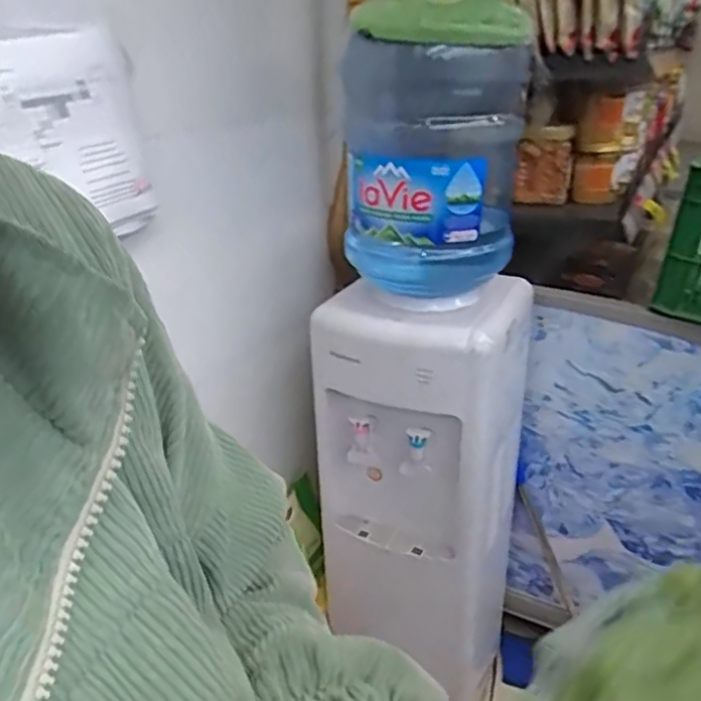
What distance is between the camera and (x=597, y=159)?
129.6 centimetres

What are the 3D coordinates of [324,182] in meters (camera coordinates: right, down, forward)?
(-0.058, -0.377, 1.388)

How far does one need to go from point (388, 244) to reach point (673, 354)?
20.83 inches

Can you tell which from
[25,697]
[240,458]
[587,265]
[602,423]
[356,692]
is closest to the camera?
[25,697]

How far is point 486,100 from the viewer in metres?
0.865

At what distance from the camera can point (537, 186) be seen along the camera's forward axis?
1.394 m

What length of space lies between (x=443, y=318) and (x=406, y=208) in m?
0.176

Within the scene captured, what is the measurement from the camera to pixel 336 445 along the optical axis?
109.8 centimetres

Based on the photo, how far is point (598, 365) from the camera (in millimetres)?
1131

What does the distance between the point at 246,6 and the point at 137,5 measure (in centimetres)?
29.4

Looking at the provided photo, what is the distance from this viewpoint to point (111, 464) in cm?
18.3

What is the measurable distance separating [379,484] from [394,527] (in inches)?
3.39

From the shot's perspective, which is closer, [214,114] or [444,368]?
[444,368]

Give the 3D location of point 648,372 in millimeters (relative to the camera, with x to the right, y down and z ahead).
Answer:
(522, 38, 1083)

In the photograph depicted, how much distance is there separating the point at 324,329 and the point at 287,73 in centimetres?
68.8

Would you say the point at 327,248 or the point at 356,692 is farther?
the point at 327,248

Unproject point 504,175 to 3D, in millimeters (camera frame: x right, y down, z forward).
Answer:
(275, -313, 1106)

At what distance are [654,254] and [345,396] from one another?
4.648ft

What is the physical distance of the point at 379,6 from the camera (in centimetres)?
90.5

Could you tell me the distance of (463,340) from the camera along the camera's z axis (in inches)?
35.58

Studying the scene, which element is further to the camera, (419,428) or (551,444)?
(551,444)

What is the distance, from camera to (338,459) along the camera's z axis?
1.111 meters

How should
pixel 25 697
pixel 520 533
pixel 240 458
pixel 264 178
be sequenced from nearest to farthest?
1. pixel 25 697
2. pixel 240 458
3. pixel 520 533
4. pixel 264 178
